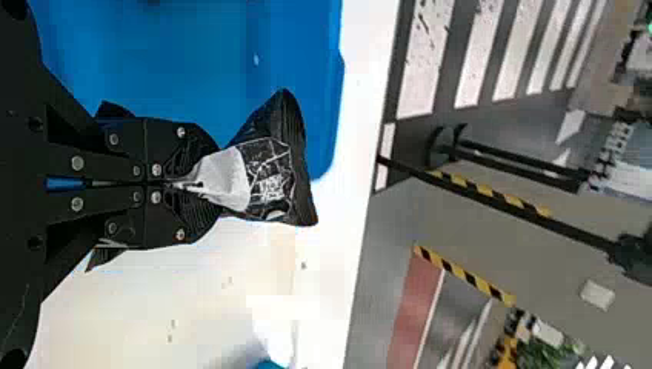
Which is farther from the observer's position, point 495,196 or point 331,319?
point 495,196

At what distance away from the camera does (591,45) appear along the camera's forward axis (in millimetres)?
4990

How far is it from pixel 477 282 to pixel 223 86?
2.549m

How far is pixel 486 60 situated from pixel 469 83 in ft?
0.876

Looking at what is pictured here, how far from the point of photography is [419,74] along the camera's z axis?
1.943 m

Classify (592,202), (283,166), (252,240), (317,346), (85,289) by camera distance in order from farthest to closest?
(592,202) > (317,346) > (252,240) > (85,289) > (283,166)

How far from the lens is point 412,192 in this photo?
241.5 centimetres

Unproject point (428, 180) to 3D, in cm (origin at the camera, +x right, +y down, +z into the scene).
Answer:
(50.8, -1.3, 166.1)

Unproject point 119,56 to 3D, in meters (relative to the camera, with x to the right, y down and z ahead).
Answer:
(-0.156, -0.096, 0.248)

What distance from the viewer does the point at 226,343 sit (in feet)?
1.458

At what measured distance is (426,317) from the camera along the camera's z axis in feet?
12.405

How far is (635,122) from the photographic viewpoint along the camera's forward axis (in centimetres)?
872.7

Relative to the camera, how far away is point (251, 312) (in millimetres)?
457

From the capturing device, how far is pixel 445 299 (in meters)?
4.019

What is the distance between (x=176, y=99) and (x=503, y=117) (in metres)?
3.609

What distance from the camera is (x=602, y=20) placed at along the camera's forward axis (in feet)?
16.048

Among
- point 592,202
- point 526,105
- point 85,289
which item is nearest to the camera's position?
point 85,289

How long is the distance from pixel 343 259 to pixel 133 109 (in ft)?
1.335

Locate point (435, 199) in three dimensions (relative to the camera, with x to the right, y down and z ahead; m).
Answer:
(0.829, 0.120, 2.518)

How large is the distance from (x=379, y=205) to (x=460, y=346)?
4971mm

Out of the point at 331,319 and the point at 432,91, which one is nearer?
the point at 331,319

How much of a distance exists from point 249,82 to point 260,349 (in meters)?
0.393

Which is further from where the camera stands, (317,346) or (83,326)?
(317,346)
